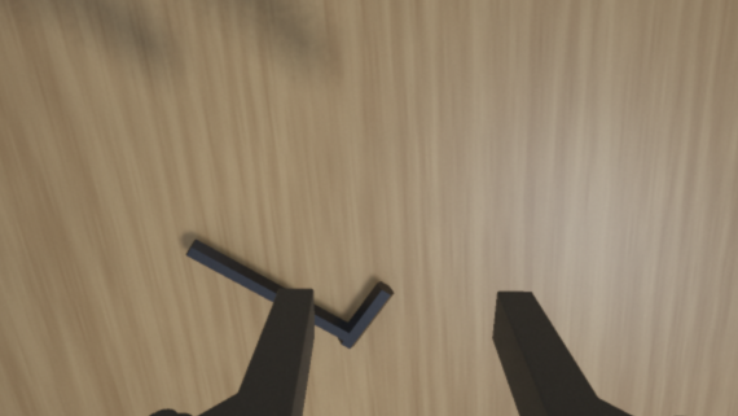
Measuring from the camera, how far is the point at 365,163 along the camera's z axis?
23.6cm

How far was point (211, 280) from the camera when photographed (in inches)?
10.03

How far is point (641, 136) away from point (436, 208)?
88mm

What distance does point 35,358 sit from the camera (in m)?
0.268

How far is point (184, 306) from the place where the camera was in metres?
0.259

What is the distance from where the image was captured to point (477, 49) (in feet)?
0.723

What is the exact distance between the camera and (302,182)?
0.783 ft

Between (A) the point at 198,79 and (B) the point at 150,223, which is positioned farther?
(B) the point at 150,223

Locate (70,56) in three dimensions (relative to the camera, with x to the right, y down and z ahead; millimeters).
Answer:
(-114, -58, 218)

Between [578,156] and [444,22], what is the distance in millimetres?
78

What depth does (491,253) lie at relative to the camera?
0.253m

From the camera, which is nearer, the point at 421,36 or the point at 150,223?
the point at 421,36

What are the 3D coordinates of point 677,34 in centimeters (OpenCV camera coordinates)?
(11.8, -6.6, 22.0)

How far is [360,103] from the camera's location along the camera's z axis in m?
0.227

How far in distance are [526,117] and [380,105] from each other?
5.9cm

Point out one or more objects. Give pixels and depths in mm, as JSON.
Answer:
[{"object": "hex key", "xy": [269, 288], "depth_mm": 249}]
